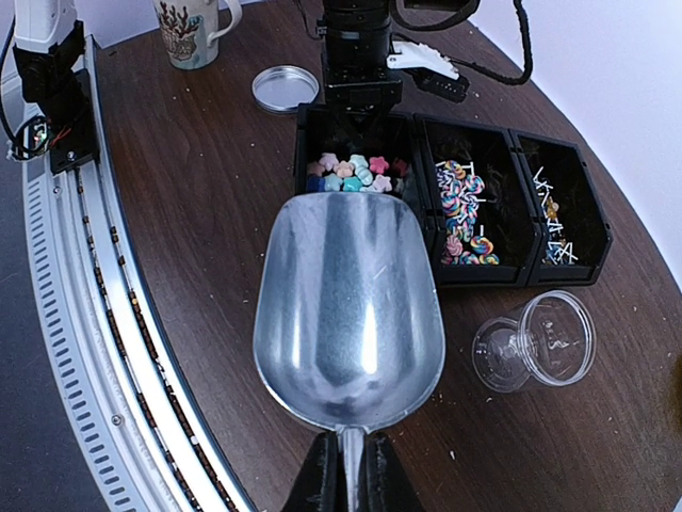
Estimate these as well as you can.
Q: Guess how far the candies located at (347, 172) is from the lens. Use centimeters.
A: 38.0cm
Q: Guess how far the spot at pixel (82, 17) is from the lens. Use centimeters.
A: 41.7cm
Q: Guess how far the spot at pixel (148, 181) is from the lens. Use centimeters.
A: 36.3cm
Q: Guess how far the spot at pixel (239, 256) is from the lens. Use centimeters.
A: 34.9cm
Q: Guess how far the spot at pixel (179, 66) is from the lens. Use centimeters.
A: 43.4cm
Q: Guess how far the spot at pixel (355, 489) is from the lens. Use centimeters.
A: 7.0cm
